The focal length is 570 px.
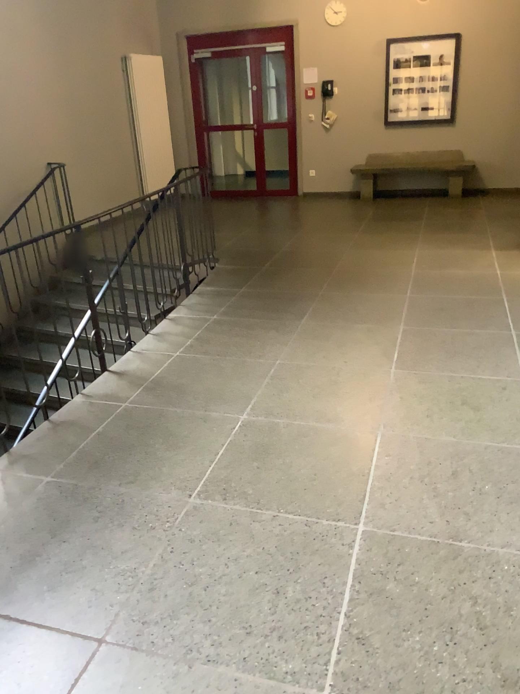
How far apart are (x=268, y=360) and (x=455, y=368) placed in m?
1.10

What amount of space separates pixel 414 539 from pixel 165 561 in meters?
0.89

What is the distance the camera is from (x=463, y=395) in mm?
3000

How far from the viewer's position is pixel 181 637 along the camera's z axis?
174 cm

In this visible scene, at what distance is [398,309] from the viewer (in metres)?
4.20

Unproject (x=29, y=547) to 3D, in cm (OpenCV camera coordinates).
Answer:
(-85, 77, 213)

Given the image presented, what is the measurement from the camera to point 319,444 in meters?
2.66

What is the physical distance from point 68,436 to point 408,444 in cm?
165

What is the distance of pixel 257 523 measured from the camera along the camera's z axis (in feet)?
7.19

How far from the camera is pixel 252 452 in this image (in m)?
2.64

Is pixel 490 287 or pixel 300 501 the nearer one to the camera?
pixel 300 501

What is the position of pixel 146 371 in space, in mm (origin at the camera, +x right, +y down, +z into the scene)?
(-685, 194, 3488)

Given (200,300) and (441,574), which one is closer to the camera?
(441,574)

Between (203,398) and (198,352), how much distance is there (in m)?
0.63

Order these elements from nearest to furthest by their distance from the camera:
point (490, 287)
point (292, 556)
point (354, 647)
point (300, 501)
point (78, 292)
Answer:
point (354, 647) → point (292, 556) → point (300, 501) → point (78, 292) → point (490, 287)

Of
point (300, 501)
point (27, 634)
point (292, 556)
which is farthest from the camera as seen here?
point (300, 501)

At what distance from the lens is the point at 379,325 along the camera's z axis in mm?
3939

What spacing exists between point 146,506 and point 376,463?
0.99 meters

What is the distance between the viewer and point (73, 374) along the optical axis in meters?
3.38

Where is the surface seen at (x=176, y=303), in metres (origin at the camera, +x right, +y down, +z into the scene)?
(-0.67, -0.29, 4.67)

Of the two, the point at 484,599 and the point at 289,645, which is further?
the point at 484,599

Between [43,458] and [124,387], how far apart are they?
723 millimetres

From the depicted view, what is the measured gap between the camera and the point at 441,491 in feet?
7.51
